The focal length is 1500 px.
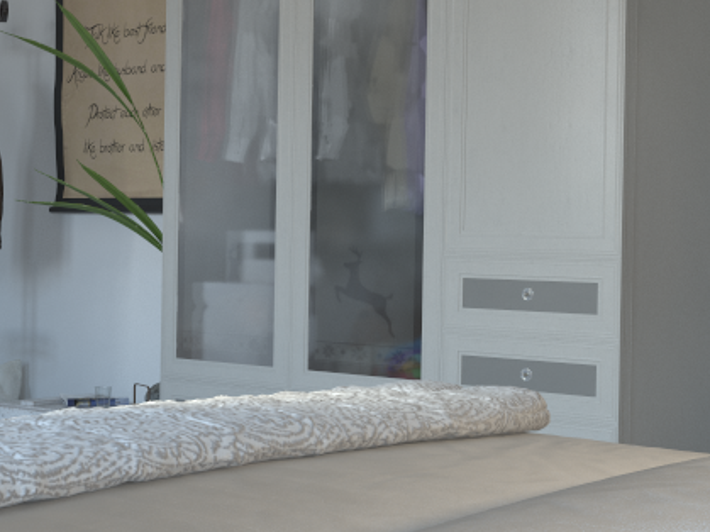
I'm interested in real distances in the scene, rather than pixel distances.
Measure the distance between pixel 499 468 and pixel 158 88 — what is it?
12.4 ft

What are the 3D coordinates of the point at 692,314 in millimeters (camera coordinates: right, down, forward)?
(830, 119, 3842)

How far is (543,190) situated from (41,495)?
7.85 feet

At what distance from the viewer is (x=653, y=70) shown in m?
3.63

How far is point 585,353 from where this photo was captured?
11.7 ft

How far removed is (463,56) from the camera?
12.3 ft

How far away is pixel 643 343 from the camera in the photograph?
3.62m

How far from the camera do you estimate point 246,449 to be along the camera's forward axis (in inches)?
63.9

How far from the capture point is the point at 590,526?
111 centimetres

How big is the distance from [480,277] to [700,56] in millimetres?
787

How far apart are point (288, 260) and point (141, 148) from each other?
4.88ft

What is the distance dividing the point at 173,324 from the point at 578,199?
132cm

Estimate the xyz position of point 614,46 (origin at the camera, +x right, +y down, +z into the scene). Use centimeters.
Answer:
(59, -50, 352)

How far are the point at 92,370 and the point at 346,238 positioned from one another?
1.57 meters

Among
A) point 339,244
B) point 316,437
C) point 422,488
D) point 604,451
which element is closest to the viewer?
point 422,488

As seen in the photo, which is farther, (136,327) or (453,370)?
(136,327)

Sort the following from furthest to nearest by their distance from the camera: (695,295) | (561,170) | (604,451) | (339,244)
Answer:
(339,244) > (695,295) > (561,170) > (604,451)

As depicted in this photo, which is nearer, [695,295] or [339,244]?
[695,295]

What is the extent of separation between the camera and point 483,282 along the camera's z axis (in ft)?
12.2

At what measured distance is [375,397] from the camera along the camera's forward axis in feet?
6.64

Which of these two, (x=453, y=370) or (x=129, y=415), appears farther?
(x=453, y=370)

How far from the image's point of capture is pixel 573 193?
358cm

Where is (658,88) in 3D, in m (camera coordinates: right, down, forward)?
(0.71, -0.42, 3.66)
